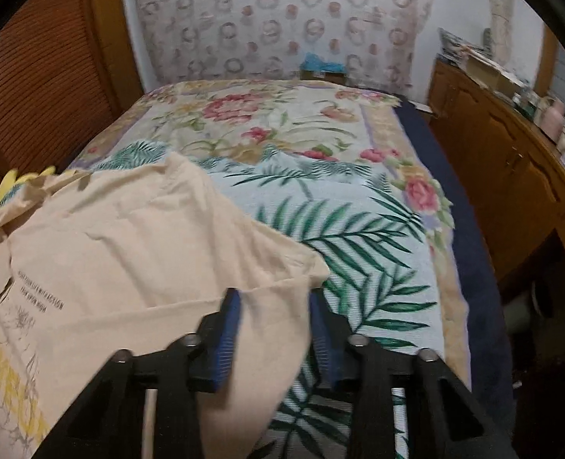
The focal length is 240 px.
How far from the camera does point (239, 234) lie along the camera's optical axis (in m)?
0.147

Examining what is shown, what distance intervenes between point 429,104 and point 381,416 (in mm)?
2079

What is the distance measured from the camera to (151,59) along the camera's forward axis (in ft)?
4.663

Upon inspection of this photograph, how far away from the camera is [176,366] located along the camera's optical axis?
6.1cm

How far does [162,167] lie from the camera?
0.648 ft

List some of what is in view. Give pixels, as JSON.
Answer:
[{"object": "shirt", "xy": [121, 250]}]

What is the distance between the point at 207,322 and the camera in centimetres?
8.6

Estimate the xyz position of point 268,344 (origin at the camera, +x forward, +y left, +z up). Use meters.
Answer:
(0.104, 0.006, -0.054)

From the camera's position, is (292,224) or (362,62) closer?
(292,224)

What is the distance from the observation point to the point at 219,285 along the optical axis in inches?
4.96

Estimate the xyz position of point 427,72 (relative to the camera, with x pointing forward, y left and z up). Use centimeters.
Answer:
(127.9, -110.9, 118.7)

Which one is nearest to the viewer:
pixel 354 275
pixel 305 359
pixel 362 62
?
pixel 305 359

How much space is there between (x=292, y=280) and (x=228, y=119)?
0.745 m

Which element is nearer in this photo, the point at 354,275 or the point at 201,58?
the point at 354,275

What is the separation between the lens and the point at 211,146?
60.4 centimetres

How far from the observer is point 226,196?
17.7cm

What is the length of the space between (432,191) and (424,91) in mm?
1530

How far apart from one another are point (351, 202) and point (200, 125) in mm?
697
